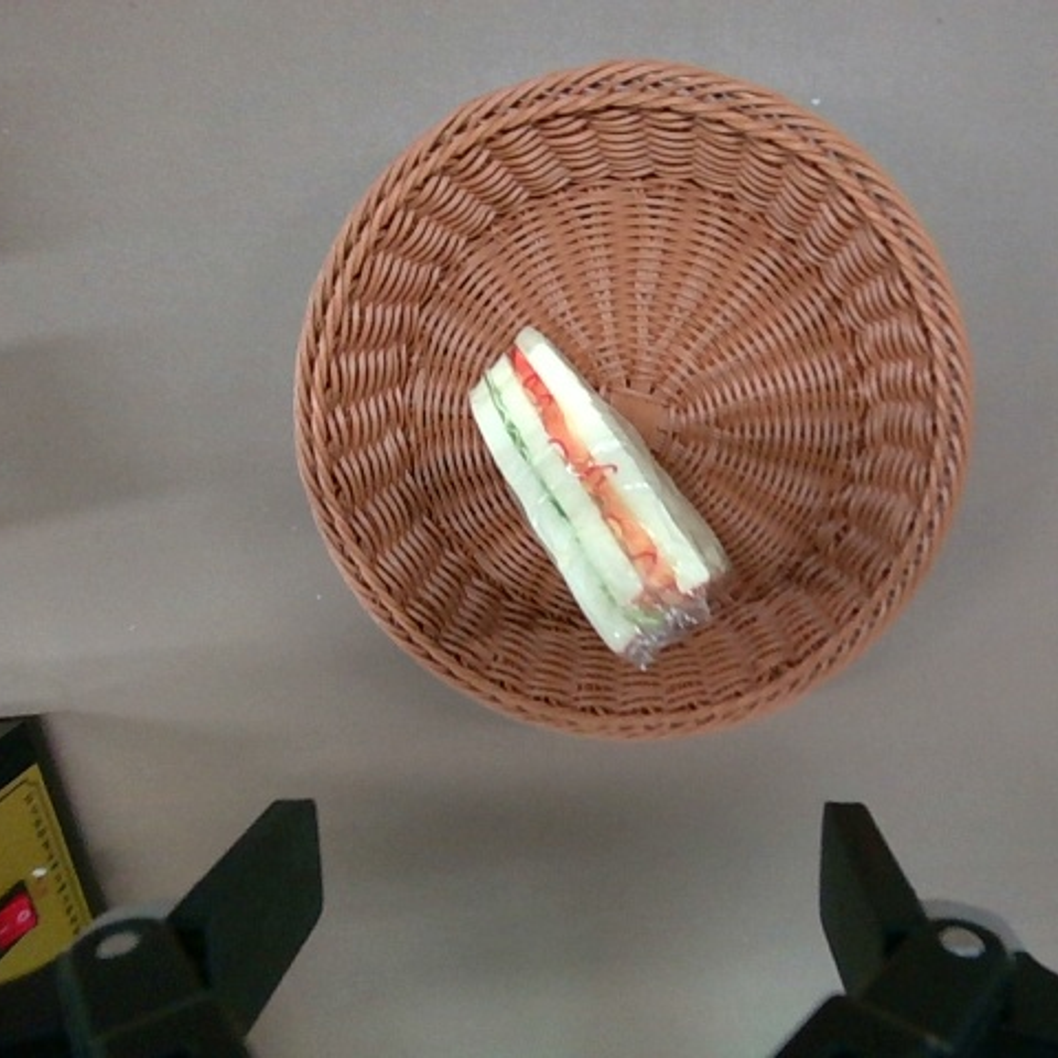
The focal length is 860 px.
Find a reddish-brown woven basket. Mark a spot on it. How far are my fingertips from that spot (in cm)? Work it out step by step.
Where the fingertips would meet: at (577, 814), depth ≈ 16.3 cm
Reddish-brown woven basket: at (730, 270), depth ≈ 38.5 cm
Ahead = object depth − fingertip depth = 38.5 − 16.3 = 22.2 cm
Right of the fingertips ≈ 5.3 cm
Down from the fingertips ≈ -17.5 cm
Distance = √(ahead² + right² + down²) = √(22.2² + 5.3² + (-17.5)²) = 28.8 cm
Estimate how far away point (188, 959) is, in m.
0.107
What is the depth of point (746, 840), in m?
0.492
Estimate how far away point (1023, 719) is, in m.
0.470
